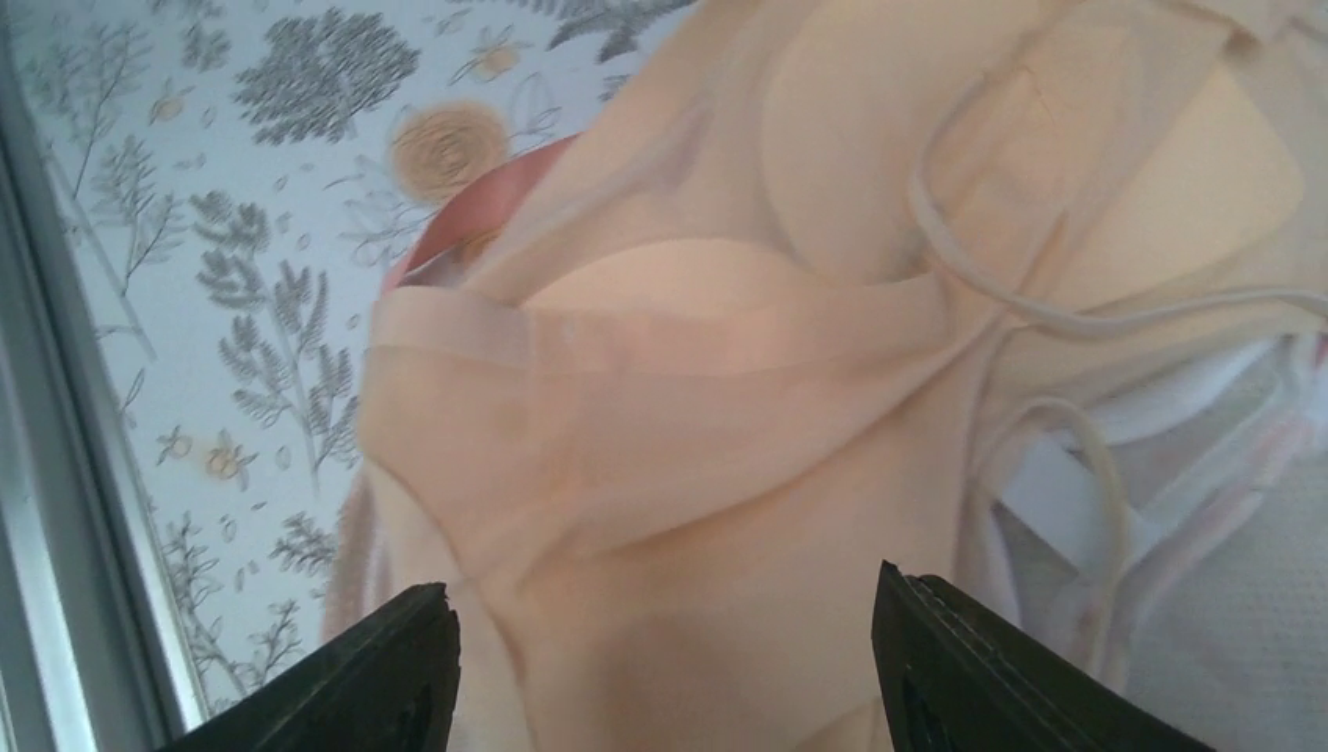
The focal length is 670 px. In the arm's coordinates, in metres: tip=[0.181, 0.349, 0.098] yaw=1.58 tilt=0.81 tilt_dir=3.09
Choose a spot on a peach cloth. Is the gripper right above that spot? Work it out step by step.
Peach cloth: at (688, 517)
Spot straight below the gripper: (667, 628)
Offset right in the picture ≈ 0.004 m
Offset up in the picture ≈ 0.025 m
Picture right, in the arm's axes = (cos(yaw), sin(yaw)) = (cos(1.58), sin(1.58)) = (-0.009, 1.000)
Picture up, in the arm's axes = (-sin(yaw), cos(yaw)) = (-1.000, -0.009)
Move = offset right · picture right + offset up · picture up = 0.004 · (-0.009, 1.000) + 0.025 · (-1.000, -0.009) = (-0.025, 0.004) m
New position = tip + move = (0.181, 0.349) + (-0.025, 0.004) = (0.156, 0.353) m
Distance to move = √((-0.025)² + 0.004²) = 0.025 m
Lined up (within 0.02 m)? 0.025 ≥ 0.02, so no
